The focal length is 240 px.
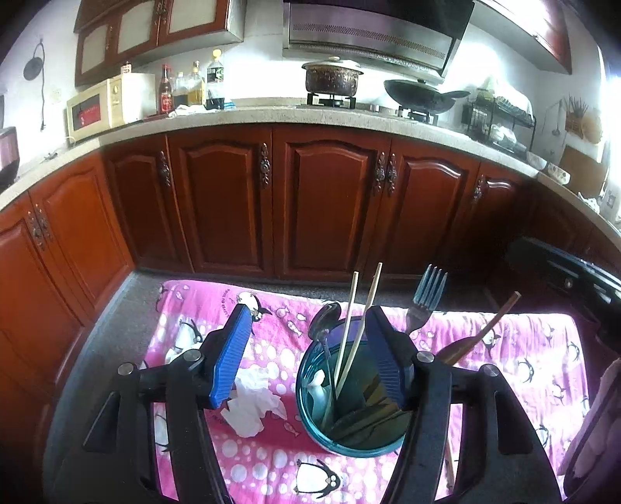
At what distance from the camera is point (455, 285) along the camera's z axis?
1.091 m

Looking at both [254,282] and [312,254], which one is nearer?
[312,254]

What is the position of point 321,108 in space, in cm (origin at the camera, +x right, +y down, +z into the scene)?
(4.7, -47.7, 68.4)

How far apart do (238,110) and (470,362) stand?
864mm

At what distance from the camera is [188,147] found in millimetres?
722

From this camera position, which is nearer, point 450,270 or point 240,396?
point 240,396

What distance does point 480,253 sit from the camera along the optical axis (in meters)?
0.959

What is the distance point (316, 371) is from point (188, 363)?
0.471 ft

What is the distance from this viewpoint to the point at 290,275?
1.067 metres

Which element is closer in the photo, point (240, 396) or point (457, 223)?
point (240, 396)

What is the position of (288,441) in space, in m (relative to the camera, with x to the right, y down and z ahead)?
(-0.022, 0.220, 0.216)

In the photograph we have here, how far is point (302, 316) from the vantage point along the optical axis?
0.320 m

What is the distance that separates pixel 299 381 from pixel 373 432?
9.2 centimetres

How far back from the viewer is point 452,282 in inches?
42.40

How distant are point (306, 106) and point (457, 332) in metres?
0.833

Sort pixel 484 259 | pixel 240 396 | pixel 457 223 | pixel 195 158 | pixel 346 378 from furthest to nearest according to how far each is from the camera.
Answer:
pixel 484 259, pixel 457 223, pixel 195 158, pixel 240 396, pixel 346 378

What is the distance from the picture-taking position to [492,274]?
103.7cm

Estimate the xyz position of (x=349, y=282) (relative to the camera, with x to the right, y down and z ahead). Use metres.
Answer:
(0.198, 0.135, 1.094)

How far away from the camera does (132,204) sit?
2.775 feet

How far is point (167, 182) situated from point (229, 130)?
1.093 ft

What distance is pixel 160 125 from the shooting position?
0.651 meters

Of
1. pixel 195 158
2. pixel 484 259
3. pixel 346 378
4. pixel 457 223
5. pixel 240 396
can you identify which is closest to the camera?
pixel 346 378

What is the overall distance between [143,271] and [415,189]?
1398 mm
